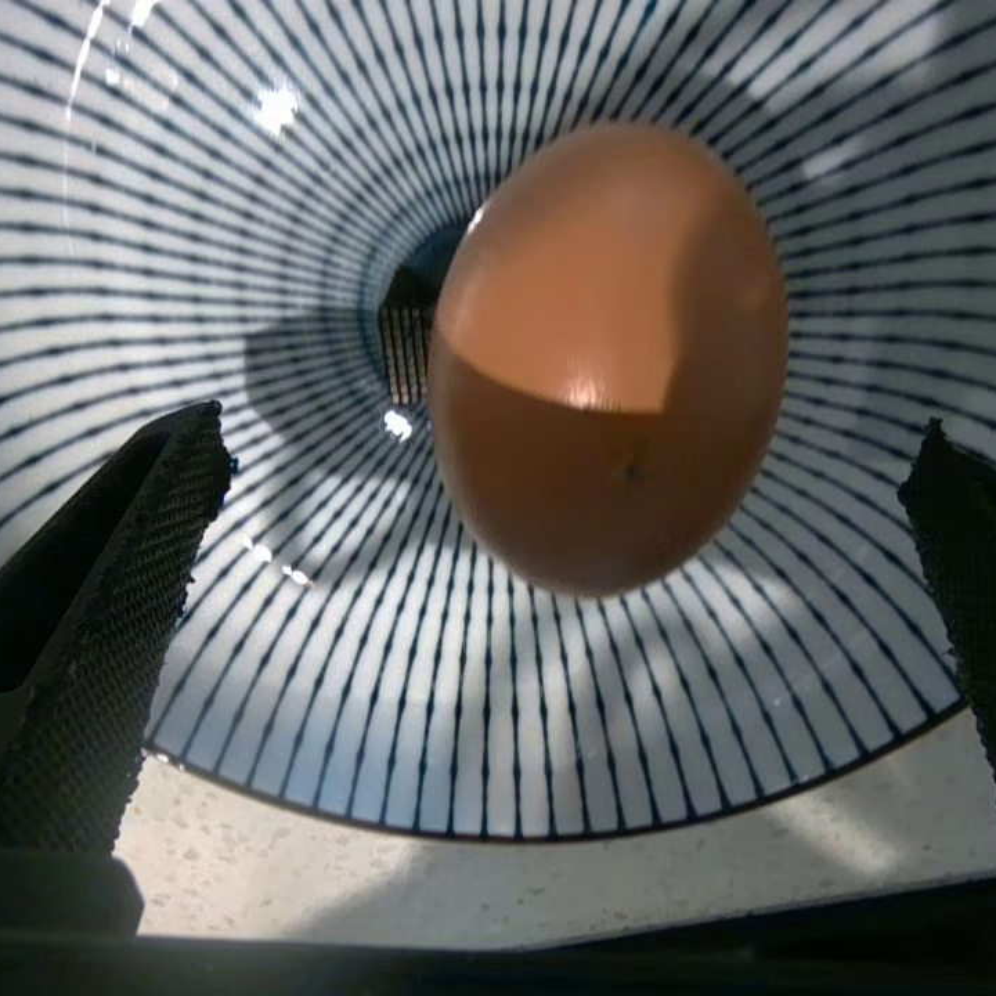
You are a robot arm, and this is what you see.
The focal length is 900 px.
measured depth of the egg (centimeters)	9.1
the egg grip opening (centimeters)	3.9
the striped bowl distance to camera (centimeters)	11.6
